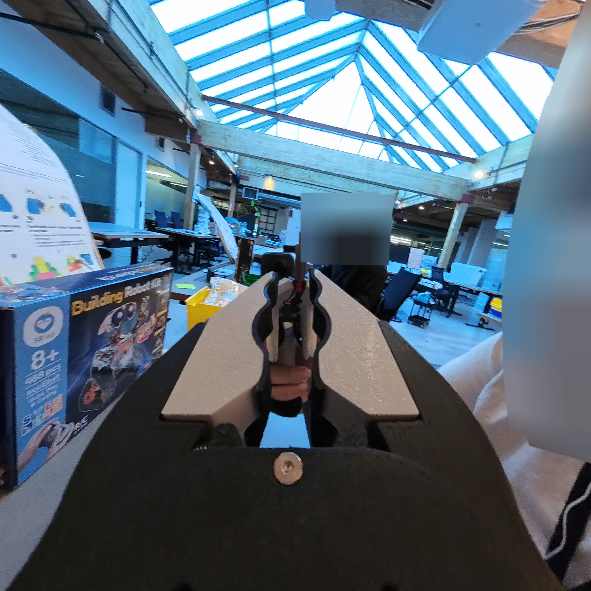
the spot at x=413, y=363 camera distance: 7.8 cm
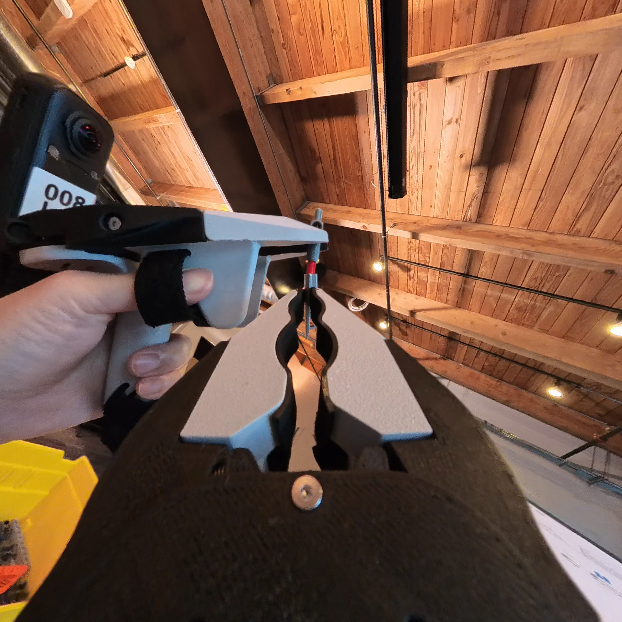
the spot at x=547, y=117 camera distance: 167.8 cm
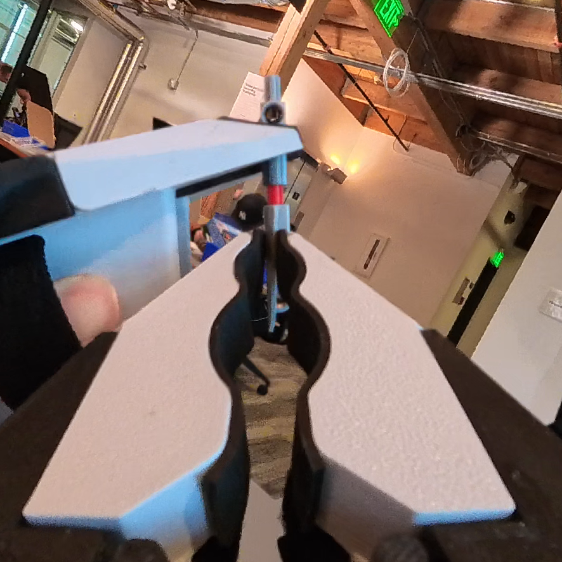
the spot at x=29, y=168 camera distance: 11.4 cm
